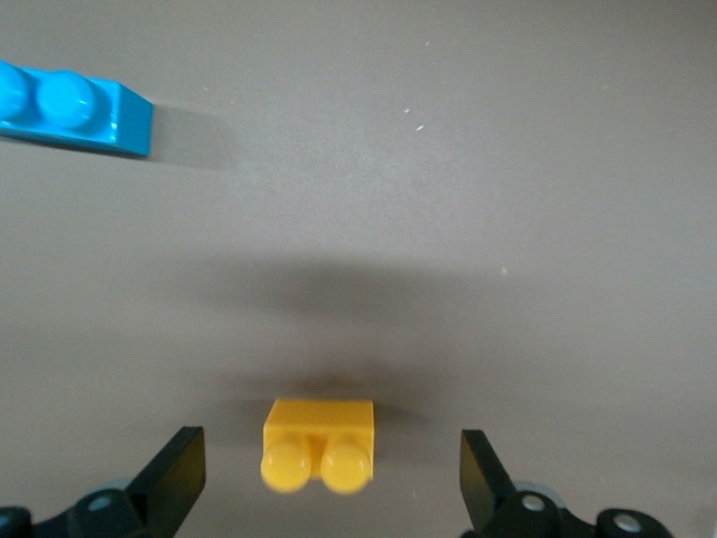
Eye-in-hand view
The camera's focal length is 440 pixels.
How far back from the lens is the block at pixel (x=319, y=433)? (in millimeters)
Answer:
Approximately 249 millimeters.
What depth would a depth sensor at the camera report for the point at (x=91, y=475)? (in millimeters)
Answer:
Depth: 287 millimeters.
In three-dimensional space, how far apart are the block at pixel (x=319, y=433) and the point at (x=91, y=475)? (in millimeters)
Answer:
It's about 166 millimeters.
